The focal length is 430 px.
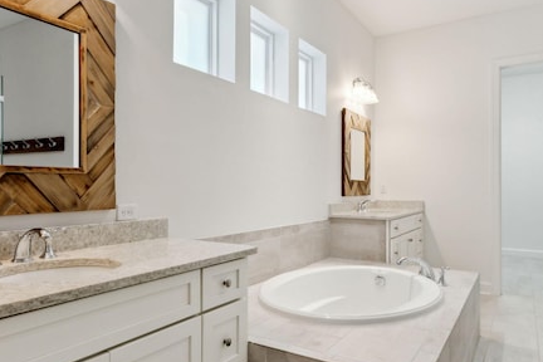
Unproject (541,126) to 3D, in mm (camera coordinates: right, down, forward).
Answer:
(3728, -748, 6562)

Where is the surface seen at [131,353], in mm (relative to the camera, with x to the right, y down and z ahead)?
(-384, 474, 1120)

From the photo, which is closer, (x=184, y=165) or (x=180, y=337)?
(x=180, y=337)

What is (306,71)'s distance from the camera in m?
3.73

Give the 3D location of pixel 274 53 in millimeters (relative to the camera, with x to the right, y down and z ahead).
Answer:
(11, -910, 3151)

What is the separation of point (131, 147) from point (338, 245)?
234 centimetres

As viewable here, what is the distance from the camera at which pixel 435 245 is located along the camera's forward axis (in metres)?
4.70

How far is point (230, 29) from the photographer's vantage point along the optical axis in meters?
2.55

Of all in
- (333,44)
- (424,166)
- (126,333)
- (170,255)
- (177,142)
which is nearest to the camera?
(126,333)

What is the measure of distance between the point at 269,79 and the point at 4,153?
2.10m

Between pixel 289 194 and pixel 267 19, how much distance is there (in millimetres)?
1206

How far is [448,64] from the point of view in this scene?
4.72 meters

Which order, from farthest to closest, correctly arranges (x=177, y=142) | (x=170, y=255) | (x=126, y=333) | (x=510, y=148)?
(x=510, y=148)
(x=177, y=142)
(x=170, y=255)
(x=126, y=333)

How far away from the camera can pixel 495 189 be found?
4468 millimetres

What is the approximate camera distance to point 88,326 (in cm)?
101

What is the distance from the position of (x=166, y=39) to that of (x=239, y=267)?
45.9 inches

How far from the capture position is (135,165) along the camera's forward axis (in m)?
1.86

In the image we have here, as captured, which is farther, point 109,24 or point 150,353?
point 109,24

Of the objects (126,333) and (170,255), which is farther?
(170,255)

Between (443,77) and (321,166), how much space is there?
6.42 ft

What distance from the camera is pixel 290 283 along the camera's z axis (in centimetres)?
274

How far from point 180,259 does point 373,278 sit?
2.01m

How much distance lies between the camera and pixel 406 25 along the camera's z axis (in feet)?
15.6
